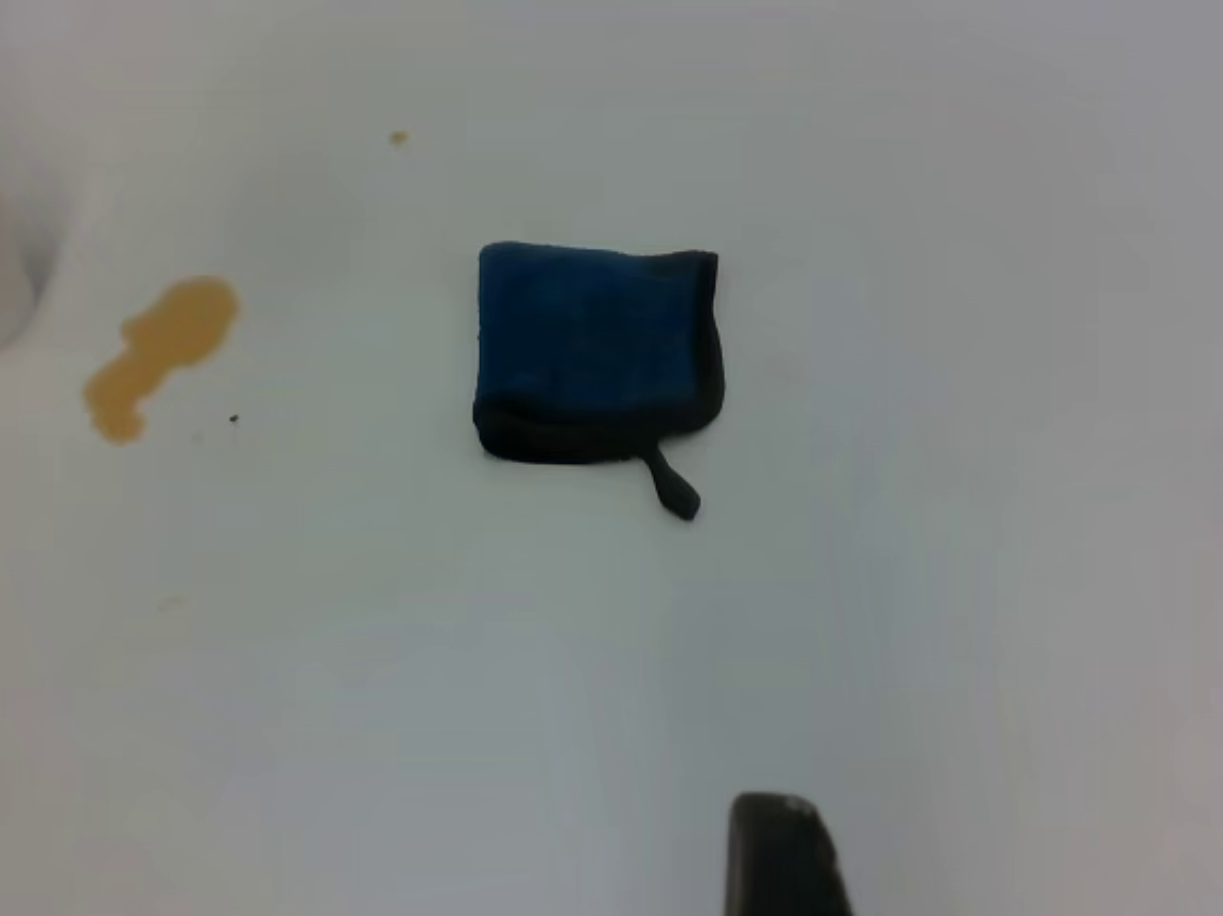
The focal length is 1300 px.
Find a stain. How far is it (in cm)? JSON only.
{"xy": [183, 327], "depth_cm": 62.6}
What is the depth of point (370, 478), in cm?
57.3
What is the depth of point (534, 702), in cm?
51.3
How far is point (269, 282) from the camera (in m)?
0.638
